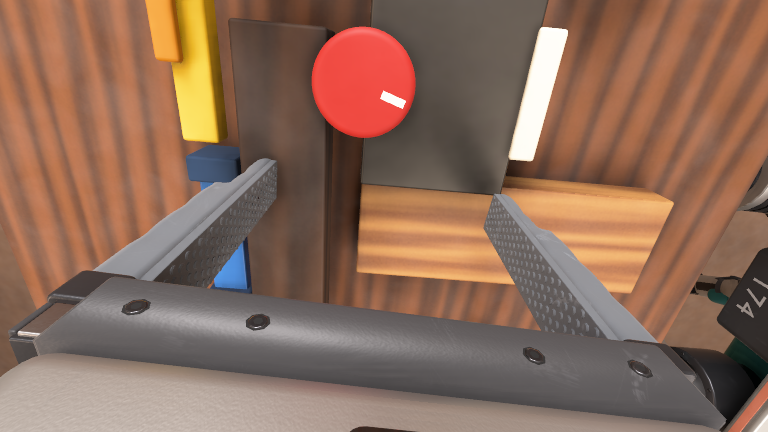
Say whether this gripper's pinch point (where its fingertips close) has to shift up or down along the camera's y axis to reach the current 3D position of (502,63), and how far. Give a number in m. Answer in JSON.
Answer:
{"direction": "up", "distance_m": 0.070}

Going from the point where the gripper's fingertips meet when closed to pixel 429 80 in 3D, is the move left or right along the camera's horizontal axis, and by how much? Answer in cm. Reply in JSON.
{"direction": "right", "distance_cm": 2.5}

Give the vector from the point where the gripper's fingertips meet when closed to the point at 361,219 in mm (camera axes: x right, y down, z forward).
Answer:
(-17, 15, 40)

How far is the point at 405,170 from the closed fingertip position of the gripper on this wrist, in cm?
2.1

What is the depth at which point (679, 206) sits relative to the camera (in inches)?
10.76

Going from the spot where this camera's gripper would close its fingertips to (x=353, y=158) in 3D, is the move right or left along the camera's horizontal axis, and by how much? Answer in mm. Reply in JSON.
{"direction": "left", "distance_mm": 23}

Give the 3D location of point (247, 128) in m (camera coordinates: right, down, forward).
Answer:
(-0.076, -0.049, 0.192)

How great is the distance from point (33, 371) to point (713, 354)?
78.4cm

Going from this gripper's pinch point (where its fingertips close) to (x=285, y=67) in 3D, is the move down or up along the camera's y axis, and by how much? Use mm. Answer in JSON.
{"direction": "up", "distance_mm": 65}

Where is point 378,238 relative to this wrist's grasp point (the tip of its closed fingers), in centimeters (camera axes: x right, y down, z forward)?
(-0.4, 2.9, 4.6)

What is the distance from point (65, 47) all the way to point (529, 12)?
0.293 m

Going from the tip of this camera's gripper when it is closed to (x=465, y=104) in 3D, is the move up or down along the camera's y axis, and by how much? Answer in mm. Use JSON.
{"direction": "up", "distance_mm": 51}

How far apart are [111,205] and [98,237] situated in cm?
3.6

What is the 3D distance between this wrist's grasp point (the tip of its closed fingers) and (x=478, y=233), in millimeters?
85

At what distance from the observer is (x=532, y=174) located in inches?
10.37

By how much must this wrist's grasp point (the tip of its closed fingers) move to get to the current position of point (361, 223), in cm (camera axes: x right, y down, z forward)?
(-1.7, 1.8, 4.1)

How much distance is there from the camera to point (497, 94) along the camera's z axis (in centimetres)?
19.2

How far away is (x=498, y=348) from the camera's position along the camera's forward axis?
74 millimetres

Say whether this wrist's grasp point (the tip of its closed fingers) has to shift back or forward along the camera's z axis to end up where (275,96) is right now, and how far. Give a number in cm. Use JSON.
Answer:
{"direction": "back", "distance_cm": 2.4}

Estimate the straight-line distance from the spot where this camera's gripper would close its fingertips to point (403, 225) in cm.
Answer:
4.8
